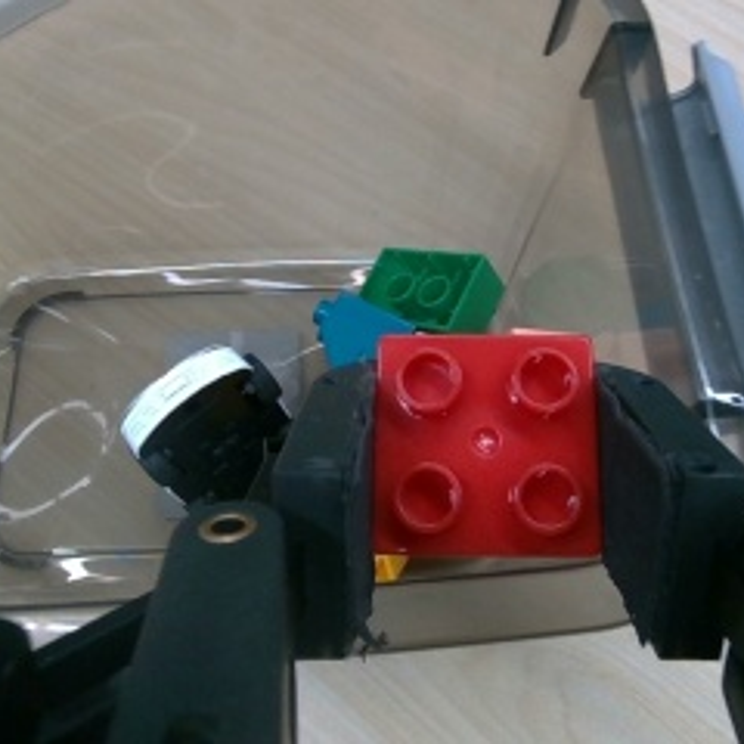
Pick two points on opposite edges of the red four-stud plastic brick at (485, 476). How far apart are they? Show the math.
Physical span ≈ 3.2 cm
Edge pixels: (483, 336), (487, 556)
Span in pixels = √((487 − 483)² + (556 − 336)²) = 220 px
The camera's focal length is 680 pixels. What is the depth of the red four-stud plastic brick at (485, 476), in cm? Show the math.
Depth = focal length × physical span ÷ span in pixels = 680 × 3.2 ÷ 220 = 9.9 cm
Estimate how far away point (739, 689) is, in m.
0.069
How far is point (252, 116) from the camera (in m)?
0.301
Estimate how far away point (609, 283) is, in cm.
15.9
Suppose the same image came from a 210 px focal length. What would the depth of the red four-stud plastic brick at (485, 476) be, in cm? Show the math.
Depth = focal length × physical span ÷ span in pixels = 210 × 3.2 ÷ 220 = 3.1 cm
